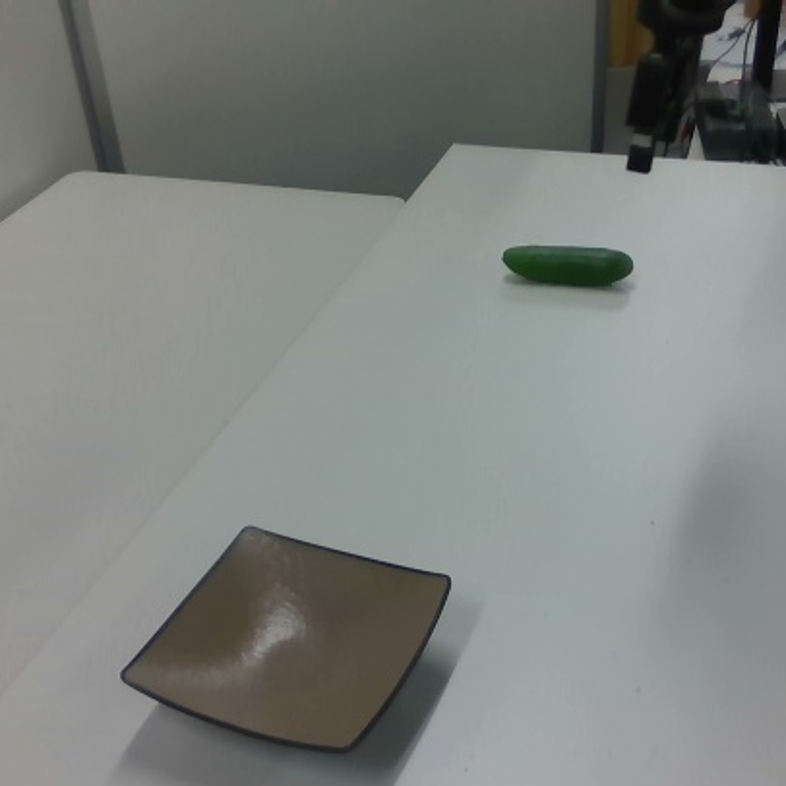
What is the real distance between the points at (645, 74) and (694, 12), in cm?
6.3
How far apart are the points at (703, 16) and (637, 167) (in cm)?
13.4
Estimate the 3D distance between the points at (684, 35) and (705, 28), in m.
0.019
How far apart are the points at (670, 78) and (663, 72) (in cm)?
4.0
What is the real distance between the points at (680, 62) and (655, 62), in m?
0.050
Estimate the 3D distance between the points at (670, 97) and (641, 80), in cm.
4.2
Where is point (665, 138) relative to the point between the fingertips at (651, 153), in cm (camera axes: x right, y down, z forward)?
2.0, -2.3, 3.1
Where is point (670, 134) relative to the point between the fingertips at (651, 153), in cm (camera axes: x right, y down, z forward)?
2.4, -2.5, 2.7
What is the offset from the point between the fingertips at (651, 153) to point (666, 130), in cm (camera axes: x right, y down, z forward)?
2.1, -2.9, 2.7
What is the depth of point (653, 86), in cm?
99.2
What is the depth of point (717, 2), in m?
0.978
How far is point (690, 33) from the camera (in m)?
0.986
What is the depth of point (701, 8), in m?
0.975
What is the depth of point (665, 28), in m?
0.987
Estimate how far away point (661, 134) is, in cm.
111.6
